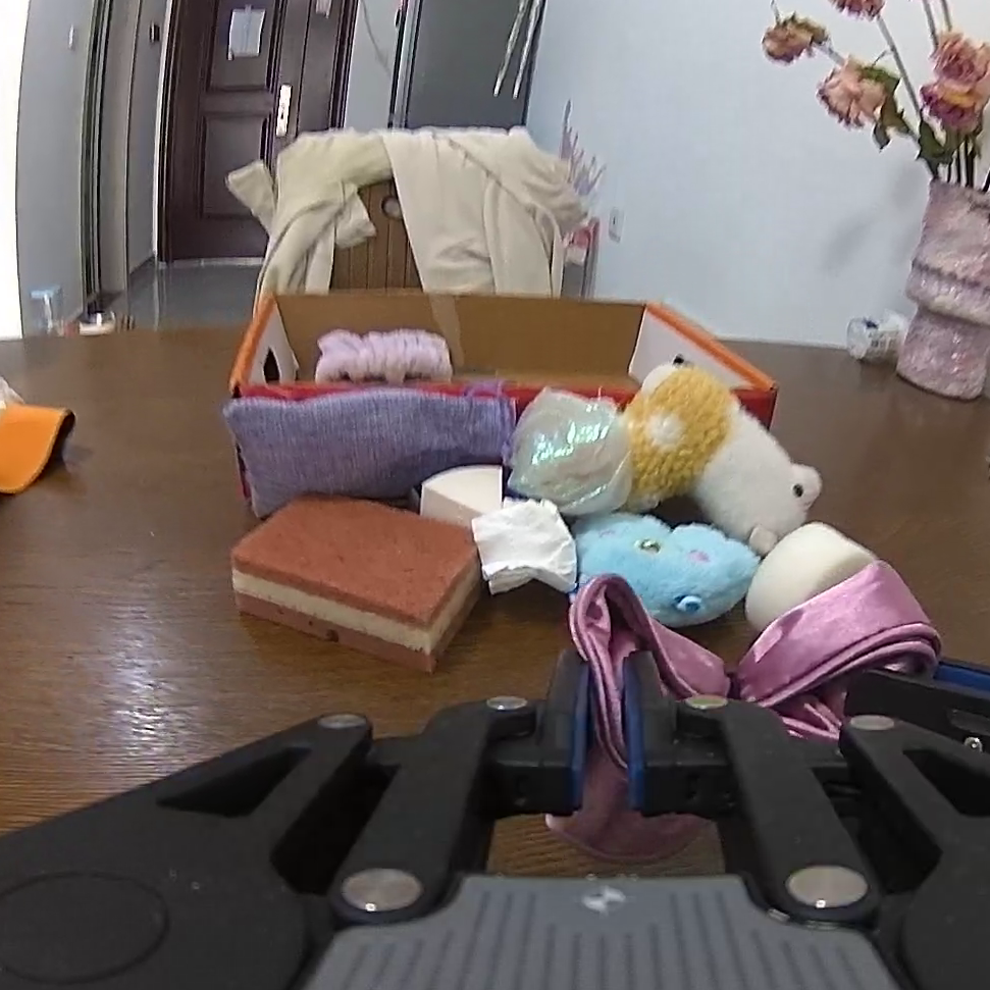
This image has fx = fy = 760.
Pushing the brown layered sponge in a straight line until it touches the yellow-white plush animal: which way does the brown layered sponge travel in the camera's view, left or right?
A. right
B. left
A.
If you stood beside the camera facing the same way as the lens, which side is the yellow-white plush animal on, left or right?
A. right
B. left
A.
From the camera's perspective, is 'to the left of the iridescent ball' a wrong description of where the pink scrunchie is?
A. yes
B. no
B.
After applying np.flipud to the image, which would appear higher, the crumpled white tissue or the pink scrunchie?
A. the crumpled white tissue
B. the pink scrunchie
A.
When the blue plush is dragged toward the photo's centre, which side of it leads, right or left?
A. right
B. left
B.
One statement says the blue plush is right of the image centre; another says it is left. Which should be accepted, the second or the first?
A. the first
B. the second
A.
